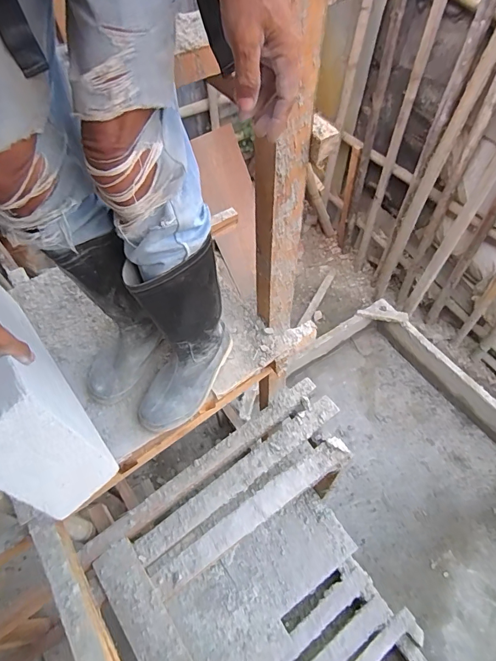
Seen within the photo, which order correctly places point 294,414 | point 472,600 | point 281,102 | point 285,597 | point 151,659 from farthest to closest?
point 472,600 > point 285,597 > point 294,414 > point 151,659 > point 281,102

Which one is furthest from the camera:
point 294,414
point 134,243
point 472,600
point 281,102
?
point 472,600

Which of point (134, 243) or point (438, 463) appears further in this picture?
point (438, 463)

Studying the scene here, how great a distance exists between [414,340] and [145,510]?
6.874ft

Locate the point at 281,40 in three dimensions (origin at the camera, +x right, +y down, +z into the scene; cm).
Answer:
(3.1, -26.3, 37.3)

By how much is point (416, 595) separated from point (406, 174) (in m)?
2.336

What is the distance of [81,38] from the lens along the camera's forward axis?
414mm

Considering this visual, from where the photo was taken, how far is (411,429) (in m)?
2.597

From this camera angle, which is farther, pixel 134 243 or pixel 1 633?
pixel 1 633

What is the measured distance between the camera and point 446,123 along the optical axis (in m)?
2.127

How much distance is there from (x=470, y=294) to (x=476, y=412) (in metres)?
0.749

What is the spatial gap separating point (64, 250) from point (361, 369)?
2.518m

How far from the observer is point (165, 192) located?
493mm

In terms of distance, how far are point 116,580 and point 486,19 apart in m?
2.440

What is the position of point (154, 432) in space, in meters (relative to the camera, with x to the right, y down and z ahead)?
(-0.181, 0.198, 0.794)

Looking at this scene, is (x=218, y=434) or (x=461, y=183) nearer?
(x=461, y=183)

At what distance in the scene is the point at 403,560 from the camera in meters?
2.154

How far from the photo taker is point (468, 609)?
203.3cm

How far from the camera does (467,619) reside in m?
2.021

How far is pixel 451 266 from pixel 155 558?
7.929ft

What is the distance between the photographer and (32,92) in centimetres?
46.8

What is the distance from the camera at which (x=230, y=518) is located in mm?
1116

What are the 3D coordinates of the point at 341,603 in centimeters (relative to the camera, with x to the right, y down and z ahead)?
(32.5, 94.9, 142.7)
